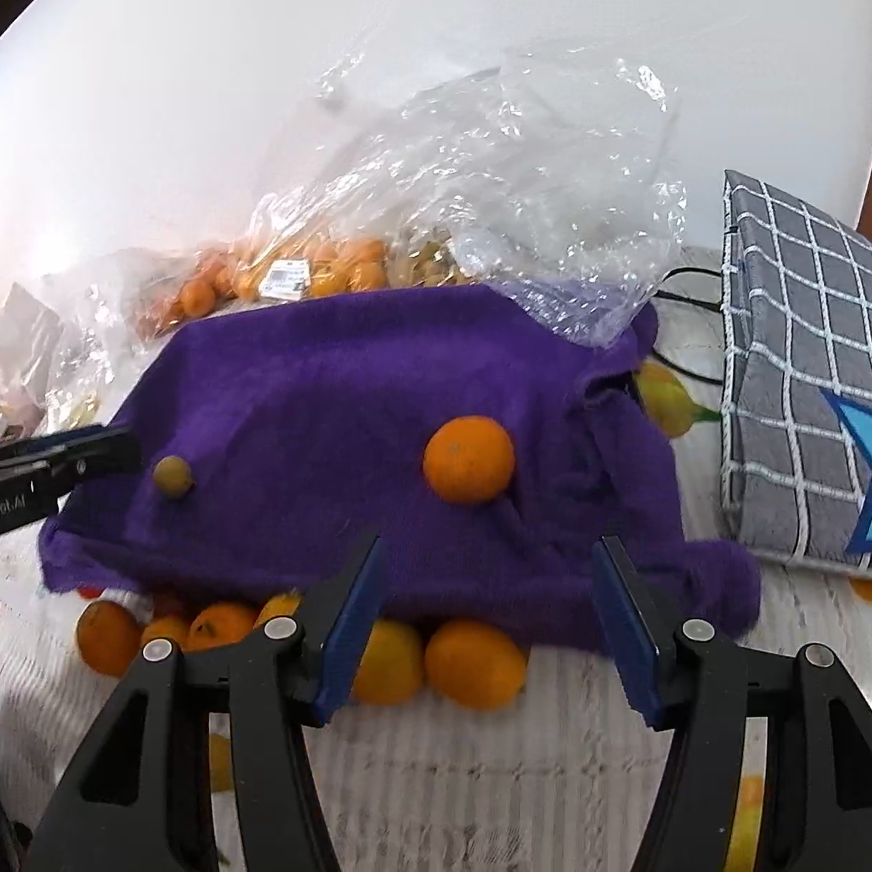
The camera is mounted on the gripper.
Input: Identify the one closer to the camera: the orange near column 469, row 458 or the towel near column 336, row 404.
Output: That would be the orange.
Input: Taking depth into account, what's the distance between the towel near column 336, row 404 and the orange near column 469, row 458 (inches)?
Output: Roughly 4.5 in.
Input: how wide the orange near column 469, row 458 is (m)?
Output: I'd put it at 0.041 m.
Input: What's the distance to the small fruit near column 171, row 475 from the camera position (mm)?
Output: Depth: 203 mm.
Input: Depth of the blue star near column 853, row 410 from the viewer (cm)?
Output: Close to 19.6 cm.
